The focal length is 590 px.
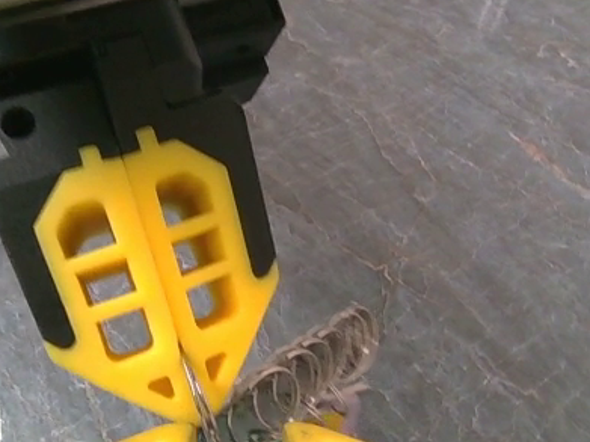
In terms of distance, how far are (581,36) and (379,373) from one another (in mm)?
391

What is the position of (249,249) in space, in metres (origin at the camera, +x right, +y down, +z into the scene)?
(-0.010, 0.006, 0.126)

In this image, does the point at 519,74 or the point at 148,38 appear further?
the point at 519,74

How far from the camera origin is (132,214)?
112 mm

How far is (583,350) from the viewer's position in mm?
349

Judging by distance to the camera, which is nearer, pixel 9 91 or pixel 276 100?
pixel 9 91

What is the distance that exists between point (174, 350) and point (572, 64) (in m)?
0.504

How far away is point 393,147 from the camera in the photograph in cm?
44.1

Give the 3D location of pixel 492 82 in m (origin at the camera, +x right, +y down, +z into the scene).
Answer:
(0.160, -0.113, 0.498)

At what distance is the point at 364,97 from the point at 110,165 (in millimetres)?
385

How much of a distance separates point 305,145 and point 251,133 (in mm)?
42

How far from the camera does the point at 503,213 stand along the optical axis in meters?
0.409

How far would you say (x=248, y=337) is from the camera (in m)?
0.128

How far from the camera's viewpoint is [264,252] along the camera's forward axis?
0.419ft

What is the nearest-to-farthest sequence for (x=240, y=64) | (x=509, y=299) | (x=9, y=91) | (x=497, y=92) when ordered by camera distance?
(x=9, y=91) → (x=240, y=64) → (x=509, y=299) → (x=497, y=92)

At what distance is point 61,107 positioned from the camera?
0.108m

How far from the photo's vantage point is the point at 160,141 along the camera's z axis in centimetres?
11.4

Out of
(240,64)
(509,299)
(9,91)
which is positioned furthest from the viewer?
(509,299)

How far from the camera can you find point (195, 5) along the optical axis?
13.5 cm

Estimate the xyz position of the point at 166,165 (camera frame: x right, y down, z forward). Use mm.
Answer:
(-25, -11, 114)

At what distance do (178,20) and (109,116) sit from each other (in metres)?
0.023

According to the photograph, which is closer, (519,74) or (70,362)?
(70,362)

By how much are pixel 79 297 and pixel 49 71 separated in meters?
0.044
